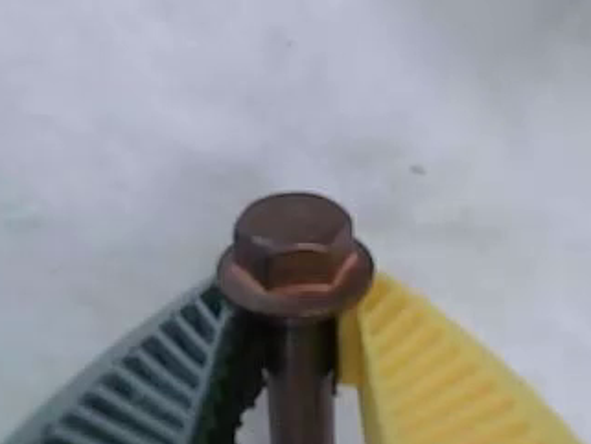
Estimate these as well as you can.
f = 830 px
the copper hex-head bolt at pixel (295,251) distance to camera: 4.4 inches.
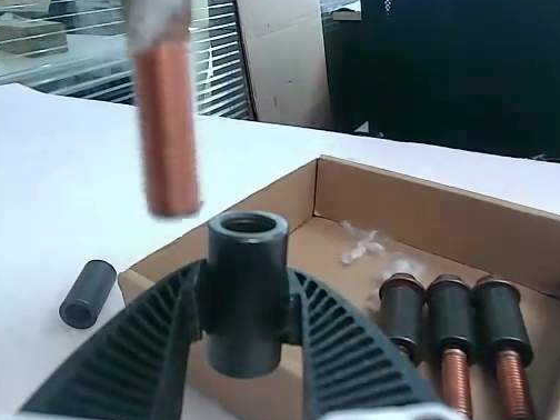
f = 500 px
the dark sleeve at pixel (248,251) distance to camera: 4.7 inches.
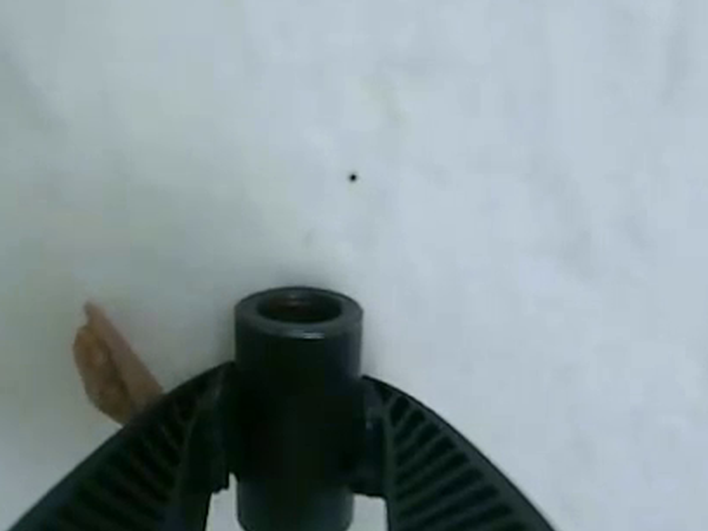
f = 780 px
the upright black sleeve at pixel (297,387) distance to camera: 4.1 inches.
